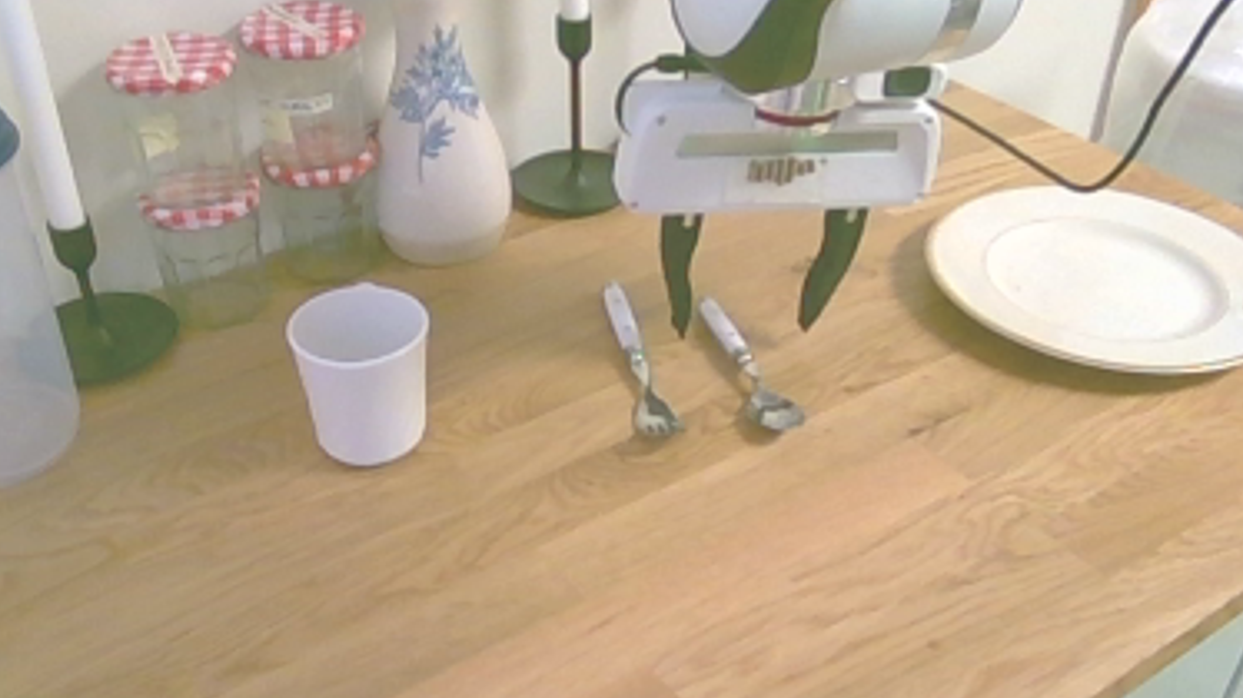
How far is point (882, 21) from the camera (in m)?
0.605
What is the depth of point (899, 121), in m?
0.778
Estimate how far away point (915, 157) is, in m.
0.801
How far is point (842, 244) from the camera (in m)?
0.841
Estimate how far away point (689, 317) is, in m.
0.855
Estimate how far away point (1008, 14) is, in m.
0.636
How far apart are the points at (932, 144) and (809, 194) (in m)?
0.079
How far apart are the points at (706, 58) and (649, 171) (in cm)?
16.0
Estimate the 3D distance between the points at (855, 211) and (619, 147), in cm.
16.1
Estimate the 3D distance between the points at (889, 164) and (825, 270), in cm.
8.3
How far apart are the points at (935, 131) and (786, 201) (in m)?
0.097
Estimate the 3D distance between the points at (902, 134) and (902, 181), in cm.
3.2
